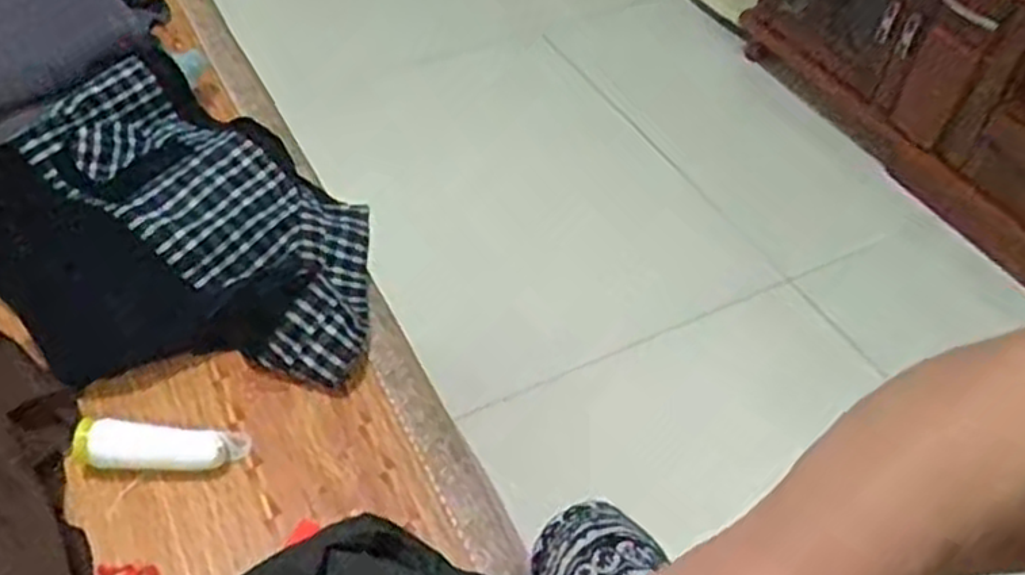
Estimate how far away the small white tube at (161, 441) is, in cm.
75.6
